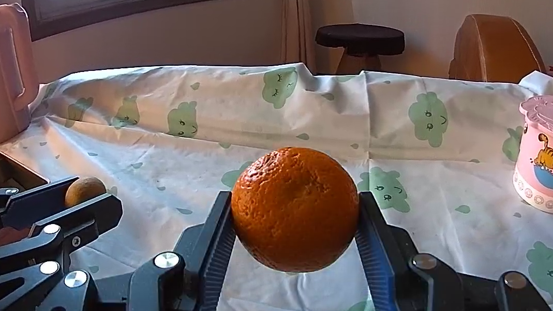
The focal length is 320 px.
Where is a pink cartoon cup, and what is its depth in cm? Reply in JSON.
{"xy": [552, 167], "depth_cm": 20.0}
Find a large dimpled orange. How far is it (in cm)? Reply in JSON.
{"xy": [293, 200], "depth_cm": 9.6}
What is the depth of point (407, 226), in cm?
22.0
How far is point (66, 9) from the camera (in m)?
1.009
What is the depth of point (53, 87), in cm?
43.0
